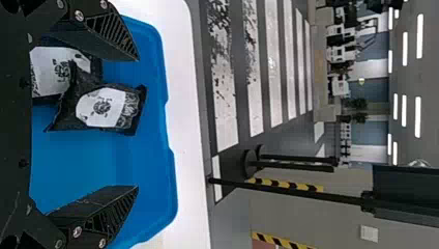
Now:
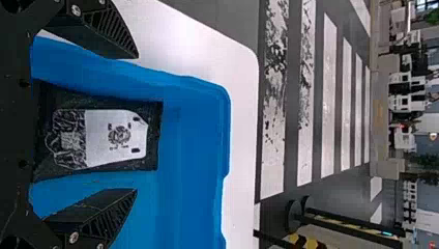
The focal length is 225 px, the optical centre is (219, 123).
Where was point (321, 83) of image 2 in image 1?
[265, 39]
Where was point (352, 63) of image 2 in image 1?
[293, 17]
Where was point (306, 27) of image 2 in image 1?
out of view
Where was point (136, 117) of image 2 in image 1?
[77, 54]
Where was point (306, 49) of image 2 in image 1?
[248, 4]
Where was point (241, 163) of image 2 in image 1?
[184, 101]
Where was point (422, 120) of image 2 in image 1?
[354, 69]
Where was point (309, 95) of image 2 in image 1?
[254, 51]
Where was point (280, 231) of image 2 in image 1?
[239, 178]
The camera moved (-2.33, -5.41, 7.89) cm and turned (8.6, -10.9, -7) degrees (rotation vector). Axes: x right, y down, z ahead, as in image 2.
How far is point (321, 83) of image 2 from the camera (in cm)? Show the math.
In image 1: (265, 39)
Lens distortion: small
Without the rotation = (265, 39) rotated by (-8.6, 10.9, 7) degrees = (317, 81)
Disparity in x = 317 − 321 = -4 px, too small to triangulate
Depth by eye ≈ 295.2 cm
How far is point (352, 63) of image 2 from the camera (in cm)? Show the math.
In image 1: (293, 17)
Lens distortion: small
Without the rotation = (293, 17) rotated by (-8.6, 10.9, 7) degrees = (350, 61)
Disparity in x = 350 − 352 = -2 px, too small to triangulate
Depth by eye ≈ 418.4 cm
